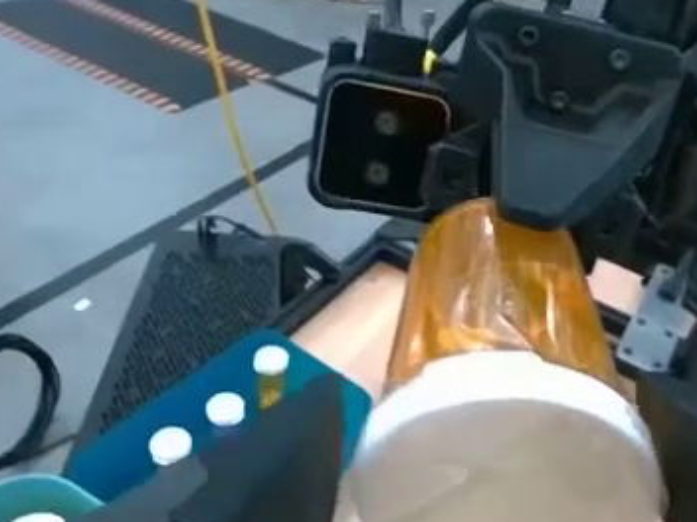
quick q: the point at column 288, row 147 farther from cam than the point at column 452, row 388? Yes.
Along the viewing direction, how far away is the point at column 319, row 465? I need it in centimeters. 9.2
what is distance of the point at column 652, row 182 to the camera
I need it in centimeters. 29.0
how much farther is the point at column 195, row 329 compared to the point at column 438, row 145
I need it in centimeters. 79.8
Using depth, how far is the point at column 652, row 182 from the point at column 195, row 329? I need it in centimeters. 83.5
